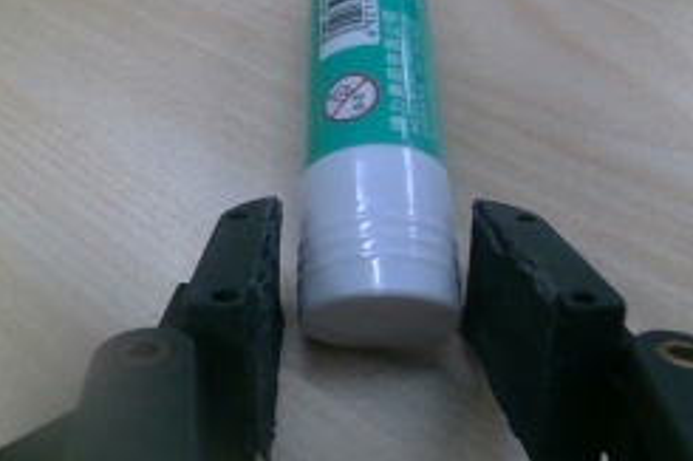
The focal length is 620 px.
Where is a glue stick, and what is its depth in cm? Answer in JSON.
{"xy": [377, 275], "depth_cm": 8.1}
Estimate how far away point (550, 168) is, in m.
0.13
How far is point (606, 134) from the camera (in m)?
0.13
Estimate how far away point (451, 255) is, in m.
0.09
